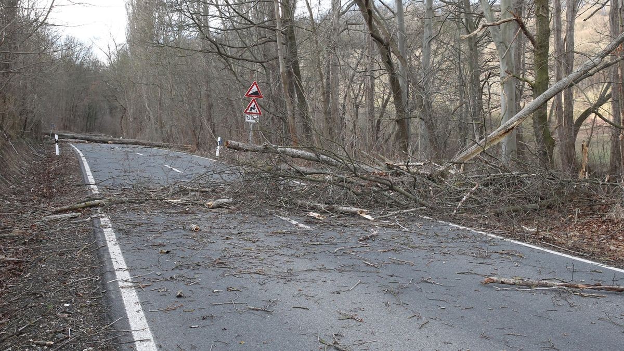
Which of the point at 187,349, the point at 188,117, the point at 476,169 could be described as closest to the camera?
the point at 187,349

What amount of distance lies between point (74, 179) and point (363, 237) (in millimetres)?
9623

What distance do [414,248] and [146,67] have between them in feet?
133

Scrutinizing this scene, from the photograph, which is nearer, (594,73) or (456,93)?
(594,73)

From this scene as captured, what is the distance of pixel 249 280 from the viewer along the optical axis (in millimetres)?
5383

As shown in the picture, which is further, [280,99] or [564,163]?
[280,99]

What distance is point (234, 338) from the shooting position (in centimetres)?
391

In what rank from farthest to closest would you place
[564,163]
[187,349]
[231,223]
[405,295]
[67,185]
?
[564,163], [67,185], [231,223], [405,295], [187,349]

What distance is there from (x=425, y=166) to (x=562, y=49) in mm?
13960

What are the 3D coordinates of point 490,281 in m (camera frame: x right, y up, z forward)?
(1.97, -1.17, 5.37)

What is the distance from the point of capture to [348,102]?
769 inches

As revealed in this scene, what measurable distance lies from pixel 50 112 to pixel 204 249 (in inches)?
2021

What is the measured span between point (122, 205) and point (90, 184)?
320 cm

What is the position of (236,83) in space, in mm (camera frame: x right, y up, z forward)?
(-4324, 5260, 27781)

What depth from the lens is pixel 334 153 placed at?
10.1m

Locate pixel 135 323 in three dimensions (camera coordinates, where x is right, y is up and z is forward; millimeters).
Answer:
(-1501, -1255, 4133)

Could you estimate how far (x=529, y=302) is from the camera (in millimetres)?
4852

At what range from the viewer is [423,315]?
14.6 feet

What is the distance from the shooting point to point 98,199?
9.52m

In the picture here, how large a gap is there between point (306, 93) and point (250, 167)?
12.5m

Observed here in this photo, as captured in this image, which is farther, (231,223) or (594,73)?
(594,73)

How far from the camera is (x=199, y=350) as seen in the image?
3.70 m

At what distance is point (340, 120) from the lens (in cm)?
1931
